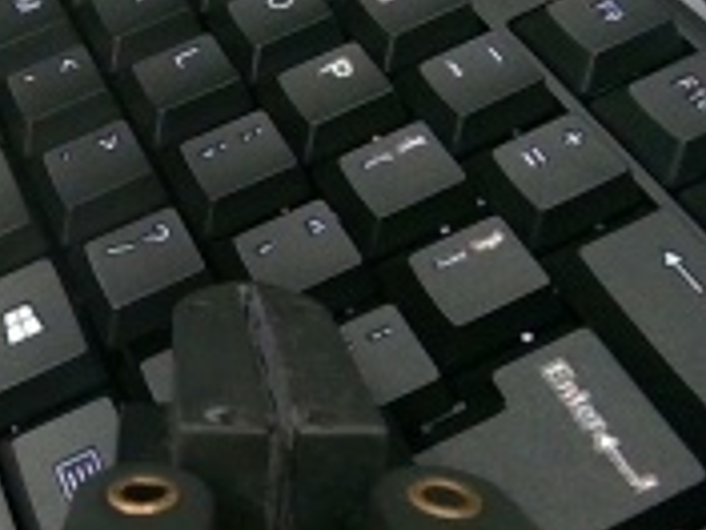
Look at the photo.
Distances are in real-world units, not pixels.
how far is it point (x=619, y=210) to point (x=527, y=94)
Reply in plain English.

Roughly 0.9 in in a straight line.

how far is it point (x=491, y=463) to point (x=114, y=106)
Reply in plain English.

Roughly 3.1 in in a straight line.

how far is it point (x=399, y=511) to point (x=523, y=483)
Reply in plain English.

Roughly 1.7 in in a straight line.

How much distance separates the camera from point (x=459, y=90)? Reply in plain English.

Close to 5.4 in.

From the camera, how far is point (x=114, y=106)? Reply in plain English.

It's 5.4 in away.

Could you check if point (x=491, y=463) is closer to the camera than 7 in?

Yes

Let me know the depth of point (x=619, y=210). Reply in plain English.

That's 5.1 in.

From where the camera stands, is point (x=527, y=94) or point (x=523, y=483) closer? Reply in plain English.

I'd say point (x=523, y=483).

